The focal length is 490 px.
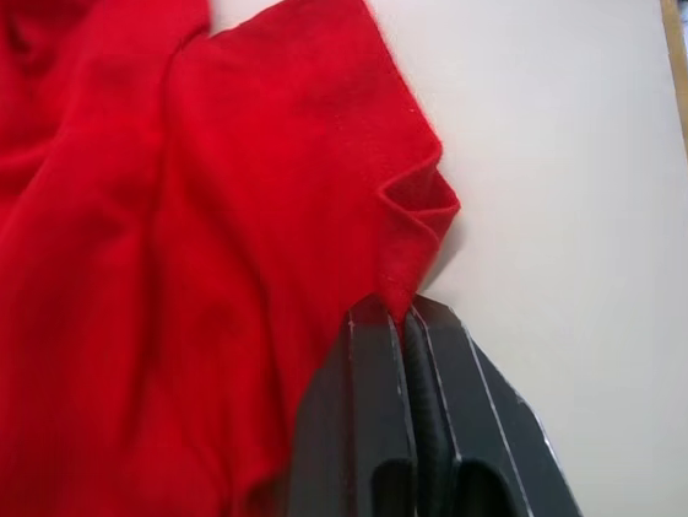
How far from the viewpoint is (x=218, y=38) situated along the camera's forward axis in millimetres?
143

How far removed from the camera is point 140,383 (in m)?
0.10

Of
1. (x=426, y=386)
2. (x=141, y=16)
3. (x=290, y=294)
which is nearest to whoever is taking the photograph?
(x=426, y=386)

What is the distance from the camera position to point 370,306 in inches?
3.12

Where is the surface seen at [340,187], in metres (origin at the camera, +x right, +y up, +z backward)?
(-0.001, 0.016, -0.111)

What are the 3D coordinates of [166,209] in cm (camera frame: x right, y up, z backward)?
(-4.5, 1.2, -12.3)

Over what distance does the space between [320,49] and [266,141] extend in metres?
0.03

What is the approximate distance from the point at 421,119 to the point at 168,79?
2.92 inches

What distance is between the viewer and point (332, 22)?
0.14 metres

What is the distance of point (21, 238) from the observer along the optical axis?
0.355 ft

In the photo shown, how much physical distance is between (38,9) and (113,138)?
76 mm

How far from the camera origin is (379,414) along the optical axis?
0.06 m

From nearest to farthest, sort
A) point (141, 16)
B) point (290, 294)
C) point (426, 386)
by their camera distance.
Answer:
1. point (426, 386)
2. point (290, 294)
3. point (141, 16)

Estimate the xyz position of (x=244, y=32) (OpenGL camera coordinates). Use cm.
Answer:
(-2.9, 6.6, -14.1)

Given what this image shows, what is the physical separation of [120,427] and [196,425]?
0.01 metres

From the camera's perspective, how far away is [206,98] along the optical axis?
13.0cm

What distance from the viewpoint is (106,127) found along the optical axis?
0.13 metres

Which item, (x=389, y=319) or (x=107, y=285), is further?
(x=107, y=285)

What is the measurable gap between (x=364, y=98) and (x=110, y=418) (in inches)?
3.69

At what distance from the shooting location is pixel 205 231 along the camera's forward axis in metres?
0.12

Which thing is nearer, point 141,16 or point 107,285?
point 107,285
